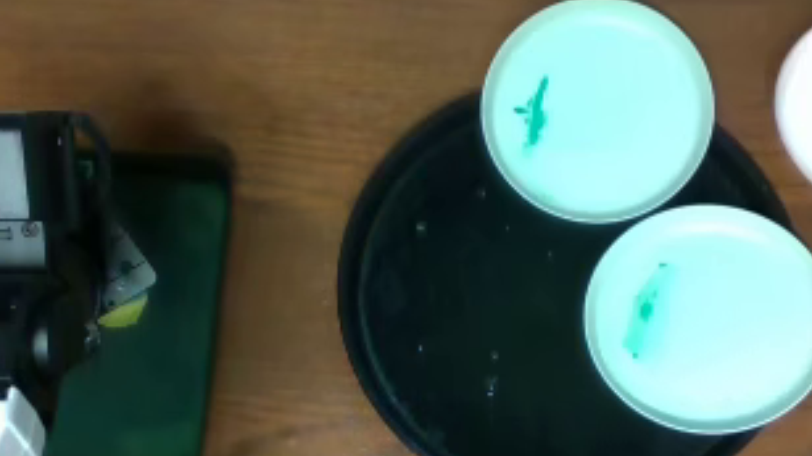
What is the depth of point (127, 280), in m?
0.69
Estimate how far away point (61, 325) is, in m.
0.54
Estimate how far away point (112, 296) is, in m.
0.69
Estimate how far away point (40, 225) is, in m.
0.55
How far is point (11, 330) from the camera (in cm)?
50.1
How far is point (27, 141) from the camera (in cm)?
55.9
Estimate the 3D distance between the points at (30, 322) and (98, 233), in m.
0.18
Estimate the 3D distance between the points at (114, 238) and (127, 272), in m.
0.02
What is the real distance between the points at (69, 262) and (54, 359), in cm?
10.4
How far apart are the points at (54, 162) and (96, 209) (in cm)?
10.5
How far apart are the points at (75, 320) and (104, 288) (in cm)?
13.6
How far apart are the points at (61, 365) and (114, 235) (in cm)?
16.2
